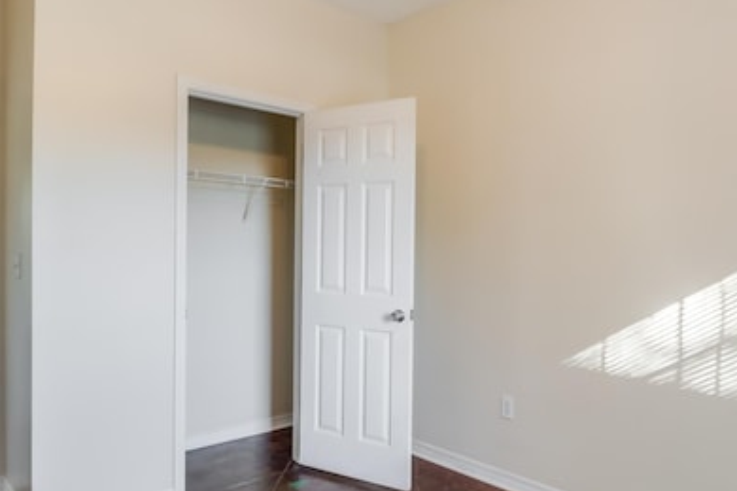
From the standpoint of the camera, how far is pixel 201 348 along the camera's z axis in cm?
357

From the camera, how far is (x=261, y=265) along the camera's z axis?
12.6 feet

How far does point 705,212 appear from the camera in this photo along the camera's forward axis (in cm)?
225

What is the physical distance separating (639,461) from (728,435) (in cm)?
40

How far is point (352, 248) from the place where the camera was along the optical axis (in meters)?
3.12

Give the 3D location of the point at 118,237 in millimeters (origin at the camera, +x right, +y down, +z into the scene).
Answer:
(-1135, -32, 2607)

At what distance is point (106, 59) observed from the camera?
8.56 feet

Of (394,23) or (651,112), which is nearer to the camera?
(651,112)

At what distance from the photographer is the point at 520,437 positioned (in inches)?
113

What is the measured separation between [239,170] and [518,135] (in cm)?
181

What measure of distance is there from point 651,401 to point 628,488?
1.37 ft

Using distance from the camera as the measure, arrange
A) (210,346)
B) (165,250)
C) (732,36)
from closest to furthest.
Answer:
(732,36) < (165,250) < (210,346)

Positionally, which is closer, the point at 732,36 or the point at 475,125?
the point at 732,36

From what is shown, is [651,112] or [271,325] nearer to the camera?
[651,112]

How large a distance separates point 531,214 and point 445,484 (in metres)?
1.52

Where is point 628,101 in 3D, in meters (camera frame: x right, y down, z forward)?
(1.17, -0.64, 2.52)

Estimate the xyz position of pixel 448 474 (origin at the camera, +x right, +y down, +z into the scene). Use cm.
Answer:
(46, 131, 310)

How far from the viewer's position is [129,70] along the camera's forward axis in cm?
267

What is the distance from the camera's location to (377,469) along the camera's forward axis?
2.97m

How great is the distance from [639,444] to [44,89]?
9.78 feet

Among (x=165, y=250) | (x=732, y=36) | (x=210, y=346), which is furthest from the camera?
(x=210, y=346)

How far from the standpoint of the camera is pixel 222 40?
2994 millimetres

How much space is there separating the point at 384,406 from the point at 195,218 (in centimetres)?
168
